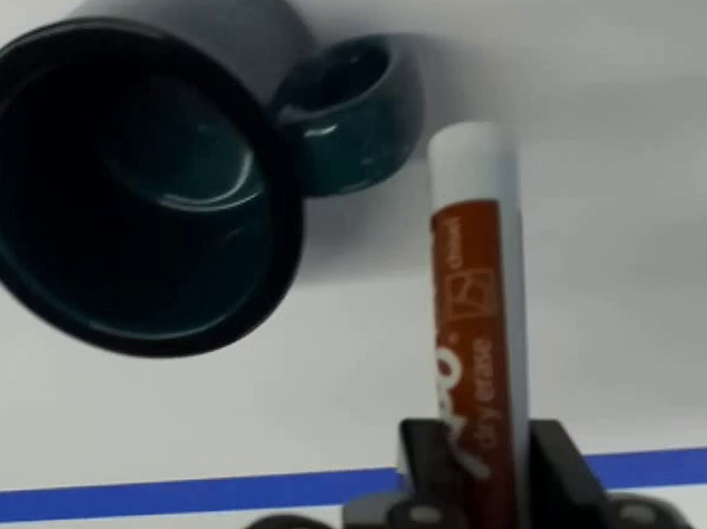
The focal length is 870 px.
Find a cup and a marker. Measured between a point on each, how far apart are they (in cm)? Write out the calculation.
Cup: pixel (161, 120), depth ≈ 31.4 cm
Marker: pixel (473, 153), depth ≈ 15.9 cm
Difference across the image ≈ 9.9 cm
Depth difference = 31.4 − 15.9 = 15.5 cm
Distance = √(difference across the image² + depth difference²) = √(9.9² + 15.5²) = 18.4 cm
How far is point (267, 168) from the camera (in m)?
0.240
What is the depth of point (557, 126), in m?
0.316
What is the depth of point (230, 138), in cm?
31.5
